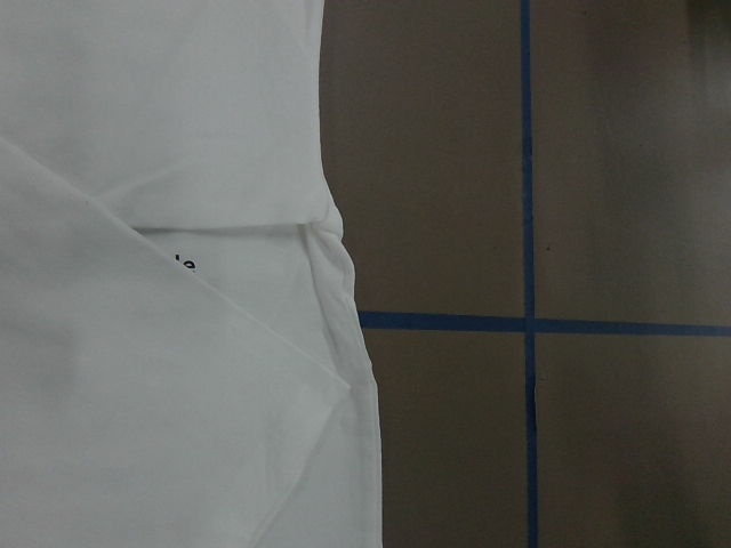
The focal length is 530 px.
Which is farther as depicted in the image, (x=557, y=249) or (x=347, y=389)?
(x=557, y=249)

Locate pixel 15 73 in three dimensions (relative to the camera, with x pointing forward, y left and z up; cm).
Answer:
(21.2, 14.1, 8.2)

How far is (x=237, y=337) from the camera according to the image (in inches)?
9.98

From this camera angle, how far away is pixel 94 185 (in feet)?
0.736

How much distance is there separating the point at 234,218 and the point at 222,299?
4.0 centimetres

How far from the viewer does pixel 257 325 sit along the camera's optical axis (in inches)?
10.23

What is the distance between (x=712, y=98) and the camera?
0.565 meters

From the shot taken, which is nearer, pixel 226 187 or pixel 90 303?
pixel 90 303

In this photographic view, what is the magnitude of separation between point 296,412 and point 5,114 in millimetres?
181

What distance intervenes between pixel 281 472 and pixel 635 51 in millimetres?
473

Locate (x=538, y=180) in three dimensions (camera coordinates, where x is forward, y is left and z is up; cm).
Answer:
(39.2, -12.7, 7.1)

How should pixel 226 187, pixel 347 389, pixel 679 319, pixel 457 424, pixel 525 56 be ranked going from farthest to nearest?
1. pixel 679 319
2. pixel 525 56
3. pixel 457 424
4. pixel 347 389
5. pixel 226 187

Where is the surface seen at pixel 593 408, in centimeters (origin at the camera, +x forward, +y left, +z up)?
(40.8, -17.4, -10.1)

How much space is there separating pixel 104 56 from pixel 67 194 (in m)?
0.064

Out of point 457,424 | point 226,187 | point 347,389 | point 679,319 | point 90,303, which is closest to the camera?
point 90,303

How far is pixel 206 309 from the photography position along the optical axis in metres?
0.247

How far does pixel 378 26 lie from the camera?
320 millimetres

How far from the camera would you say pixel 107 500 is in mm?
218

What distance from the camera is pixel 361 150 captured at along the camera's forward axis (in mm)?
306

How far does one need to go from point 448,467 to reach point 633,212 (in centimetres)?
28.6

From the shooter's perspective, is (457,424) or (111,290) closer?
(111,290)

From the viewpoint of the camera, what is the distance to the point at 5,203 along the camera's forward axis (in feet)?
0.677

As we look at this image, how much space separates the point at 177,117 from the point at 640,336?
40.1 cm
